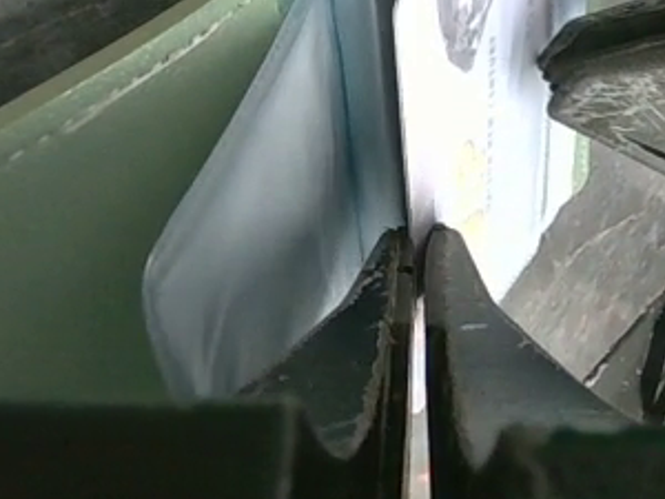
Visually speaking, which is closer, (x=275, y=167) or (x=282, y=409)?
(x=282, y=409)

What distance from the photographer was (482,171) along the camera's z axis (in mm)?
157

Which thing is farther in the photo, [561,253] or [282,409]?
[561,253]

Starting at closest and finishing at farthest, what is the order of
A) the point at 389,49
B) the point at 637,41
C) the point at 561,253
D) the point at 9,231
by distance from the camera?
the point at 9,231 → the point at 389,49 → the point at 637,41 → the point at 561,253

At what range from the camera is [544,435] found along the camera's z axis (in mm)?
34

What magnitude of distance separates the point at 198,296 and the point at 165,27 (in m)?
0.038

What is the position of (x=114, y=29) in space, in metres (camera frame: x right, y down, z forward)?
(-0.026, -0.026, 0.105)

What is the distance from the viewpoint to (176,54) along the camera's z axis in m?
0.107

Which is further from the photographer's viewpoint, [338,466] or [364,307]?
[364,307]

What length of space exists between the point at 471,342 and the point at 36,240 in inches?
1.96

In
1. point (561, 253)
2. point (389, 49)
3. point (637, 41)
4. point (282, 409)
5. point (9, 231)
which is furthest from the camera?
point (561, 253)

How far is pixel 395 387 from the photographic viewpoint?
85mm

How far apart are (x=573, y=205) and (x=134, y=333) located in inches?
6.24

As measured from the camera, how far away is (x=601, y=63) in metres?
0.151

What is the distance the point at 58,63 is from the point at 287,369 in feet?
0.144

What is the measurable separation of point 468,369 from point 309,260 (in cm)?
5.5

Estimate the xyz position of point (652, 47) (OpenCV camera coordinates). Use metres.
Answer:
(0.058, -0.036, 0.149)

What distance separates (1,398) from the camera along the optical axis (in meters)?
0.108

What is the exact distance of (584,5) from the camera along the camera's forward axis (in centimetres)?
17.7

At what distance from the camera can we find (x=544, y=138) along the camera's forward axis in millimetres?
180

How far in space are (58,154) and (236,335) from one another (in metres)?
0.044

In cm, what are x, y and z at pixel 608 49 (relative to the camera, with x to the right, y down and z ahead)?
(5.1, -3.7, 15.4)

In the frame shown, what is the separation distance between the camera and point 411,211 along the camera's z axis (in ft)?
0.452
